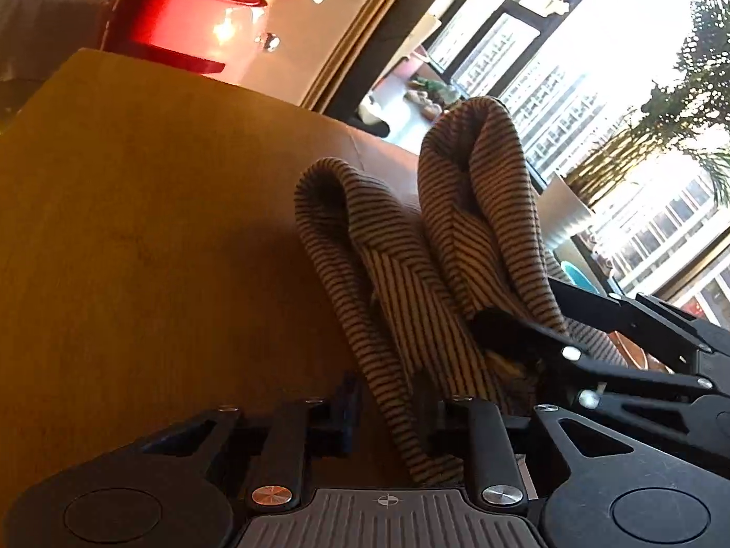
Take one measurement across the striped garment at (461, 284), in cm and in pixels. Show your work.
Real size ≈ 9.3 cm
Endpoints: (348, 338), (543, 247)
Size in the image = √((543 - 348)² + (338 - 247)²) = 215 px
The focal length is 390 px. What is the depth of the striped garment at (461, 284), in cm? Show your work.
Depth = focal length × real size / size in the image = 390 × 9.3 / 215 = 16.9 cm
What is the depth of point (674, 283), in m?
1.611
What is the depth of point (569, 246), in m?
2.054
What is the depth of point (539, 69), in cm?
249.4
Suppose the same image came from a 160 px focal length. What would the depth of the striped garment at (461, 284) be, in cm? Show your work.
Depth = focal length × real size / size in the image = 160 × 9.3 / 215 = 6.9 cm
